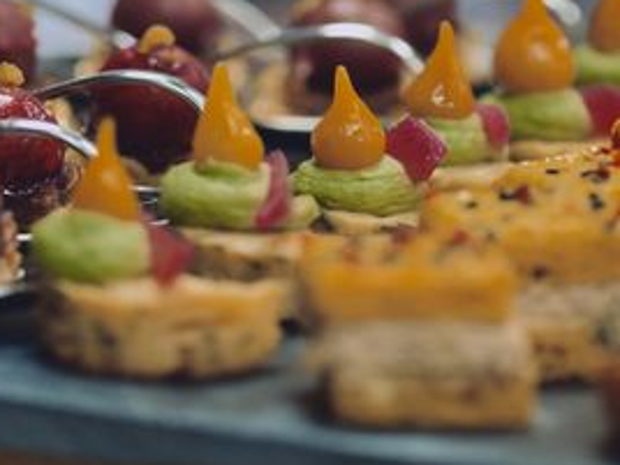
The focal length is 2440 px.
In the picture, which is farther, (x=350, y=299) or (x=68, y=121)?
(x=68, y=121)

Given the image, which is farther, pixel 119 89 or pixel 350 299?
pixel 119 89

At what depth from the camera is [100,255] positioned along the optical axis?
82.7 inches

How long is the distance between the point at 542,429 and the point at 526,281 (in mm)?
173

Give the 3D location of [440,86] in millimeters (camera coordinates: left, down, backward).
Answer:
(-140, -156, -2603)

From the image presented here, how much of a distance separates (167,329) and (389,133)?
1.82 feet

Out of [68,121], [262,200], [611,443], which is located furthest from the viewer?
[68,121]

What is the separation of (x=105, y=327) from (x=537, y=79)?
2.77ft

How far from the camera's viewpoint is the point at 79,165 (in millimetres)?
2554

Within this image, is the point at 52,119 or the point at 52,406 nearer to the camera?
the point at 52,406

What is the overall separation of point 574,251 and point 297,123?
2.97 feet

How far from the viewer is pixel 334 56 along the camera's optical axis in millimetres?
3006

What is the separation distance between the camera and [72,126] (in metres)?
2.87

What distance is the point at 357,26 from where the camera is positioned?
116 inches

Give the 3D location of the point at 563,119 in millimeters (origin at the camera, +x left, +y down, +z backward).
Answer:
(-285, -127, -2729)

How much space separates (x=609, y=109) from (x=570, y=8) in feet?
2.41

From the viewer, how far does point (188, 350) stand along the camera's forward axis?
2.05 m

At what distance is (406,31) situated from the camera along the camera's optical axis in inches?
130

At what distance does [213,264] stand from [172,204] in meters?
0.10

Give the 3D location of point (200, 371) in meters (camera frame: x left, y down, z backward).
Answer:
(0.09, 0.12, -2.06)

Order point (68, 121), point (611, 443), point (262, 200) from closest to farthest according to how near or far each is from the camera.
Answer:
point (611, 443) < point (262, 200) < point (68, 121)

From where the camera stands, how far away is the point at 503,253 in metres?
2.07

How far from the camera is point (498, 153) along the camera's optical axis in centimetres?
265
